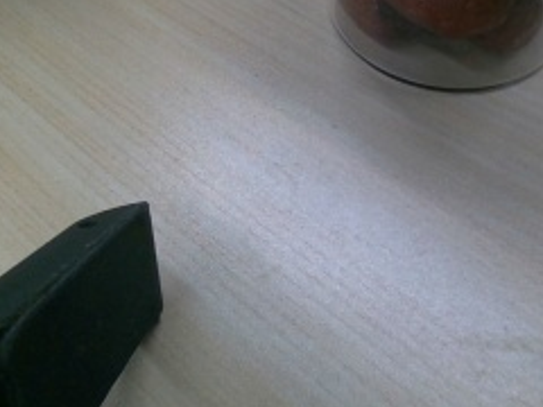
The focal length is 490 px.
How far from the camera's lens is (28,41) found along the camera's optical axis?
14.0cm

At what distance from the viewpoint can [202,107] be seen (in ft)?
0.402

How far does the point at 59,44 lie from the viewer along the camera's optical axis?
0.454ft

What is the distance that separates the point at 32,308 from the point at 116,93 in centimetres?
7.7

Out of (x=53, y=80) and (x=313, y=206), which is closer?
(x=313, y=206)

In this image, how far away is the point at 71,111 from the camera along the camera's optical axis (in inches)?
5.02

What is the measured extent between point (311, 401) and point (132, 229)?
0.044 m

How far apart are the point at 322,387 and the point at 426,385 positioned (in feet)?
0.063

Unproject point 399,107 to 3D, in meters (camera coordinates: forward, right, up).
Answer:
(0.114, 0.031, 0.023)

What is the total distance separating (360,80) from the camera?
0.392 ft

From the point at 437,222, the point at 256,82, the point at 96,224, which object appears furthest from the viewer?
the point at 256,82

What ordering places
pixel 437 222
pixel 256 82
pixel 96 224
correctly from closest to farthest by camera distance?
pixel 96 224, pixel 437 222, pixel 256 82

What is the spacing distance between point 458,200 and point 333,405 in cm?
4.9

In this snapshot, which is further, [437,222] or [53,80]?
[53,80]

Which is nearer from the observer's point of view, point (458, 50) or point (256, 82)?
point (458, 50)

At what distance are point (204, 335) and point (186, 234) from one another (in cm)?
2.2

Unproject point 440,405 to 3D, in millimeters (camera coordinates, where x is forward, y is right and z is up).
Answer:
(86, 30, -37)

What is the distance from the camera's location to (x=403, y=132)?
111mm

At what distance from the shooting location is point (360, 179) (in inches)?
4.24

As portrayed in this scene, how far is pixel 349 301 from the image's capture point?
9.7 cm

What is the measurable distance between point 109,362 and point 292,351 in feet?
0.108

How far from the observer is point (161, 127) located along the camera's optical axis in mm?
122

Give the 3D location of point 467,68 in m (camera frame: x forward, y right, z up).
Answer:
(0.107, 0.045, 0.031)
